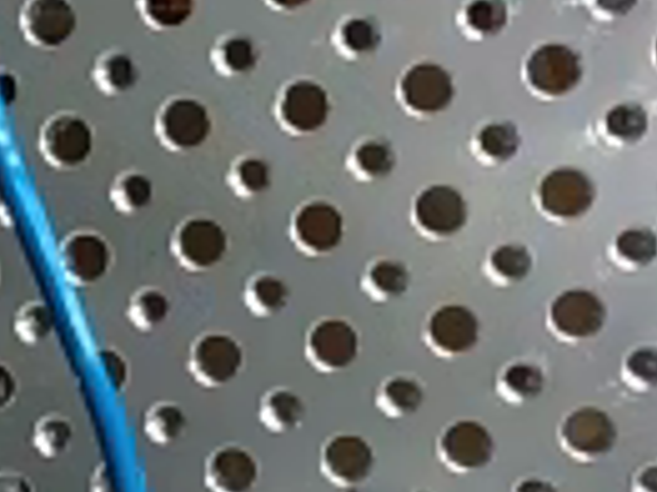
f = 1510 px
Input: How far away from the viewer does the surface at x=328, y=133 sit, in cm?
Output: 24.8
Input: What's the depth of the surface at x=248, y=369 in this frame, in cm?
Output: 25.2
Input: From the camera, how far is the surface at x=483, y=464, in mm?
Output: 253
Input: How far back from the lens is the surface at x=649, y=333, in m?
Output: 0.249
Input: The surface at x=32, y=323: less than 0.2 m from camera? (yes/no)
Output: No
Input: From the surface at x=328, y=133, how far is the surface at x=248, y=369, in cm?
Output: 4.1
